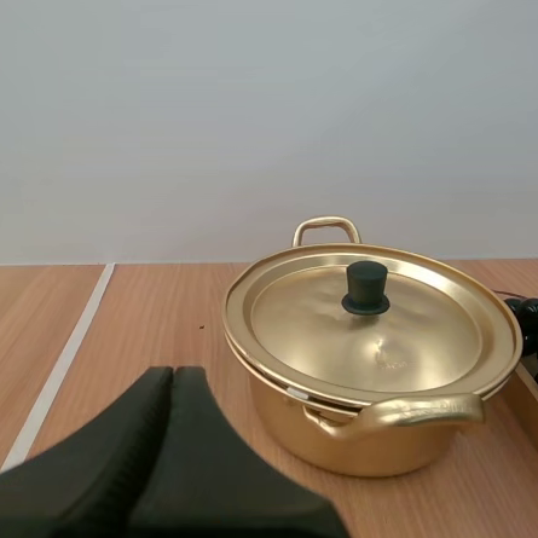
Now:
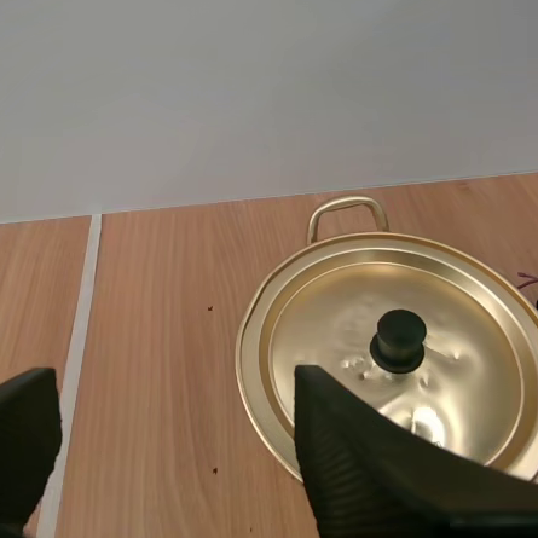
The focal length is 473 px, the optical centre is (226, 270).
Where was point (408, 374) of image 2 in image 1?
[375, 315]
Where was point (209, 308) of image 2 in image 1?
[201, 327]
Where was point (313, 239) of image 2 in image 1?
[298, 251]
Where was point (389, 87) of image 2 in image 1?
[363, 165]
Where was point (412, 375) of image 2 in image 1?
[380, 317]
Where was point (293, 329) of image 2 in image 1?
[275, 295]
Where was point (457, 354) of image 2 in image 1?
[419, 311]
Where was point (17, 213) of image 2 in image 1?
[41, 255]
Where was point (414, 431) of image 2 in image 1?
[381, 353]
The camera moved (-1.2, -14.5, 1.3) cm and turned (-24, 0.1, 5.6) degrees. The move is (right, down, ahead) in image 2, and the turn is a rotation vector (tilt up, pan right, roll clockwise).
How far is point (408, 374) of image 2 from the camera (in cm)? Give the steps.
In image 1: (375, 315)
Lens distortion: small
Without the rotation = (375, 315) rotated by (24, -0.1, -5.6) degrees = (376, 95)
Shift in y = 95 − 374 = -279 px
Pixels from centre = 95 − 270 = -175 px
Depth = (focal length × move down − pixels from centre × move ahead) / shift = (473 × (-14.5) − (-175) × 1.3) / (-279) = (-6858.5 − (-227.5)) / (-279) = -6631 / (-279) = 23.8 cm
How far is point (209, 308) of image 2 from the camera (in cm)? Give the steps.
In image 1: (201, 327)
Lens distortion: small
Without the rotation = (201, 327) rotated by (24, -0.1, -5.6) degrees = (195, 127)
Shift in y = 127 − 308 = -181 px
Pixels from centre = 127 − 270 = -143 px
Depth = (focal length × move down − pixels from centre × move ahead) / shift = (473 × (-14.5) − (-143) × 1.3) / (-181) = (-6858.5 − (-185.9)) / (-181) = -6672.6 / (-181) = 36.9 cm
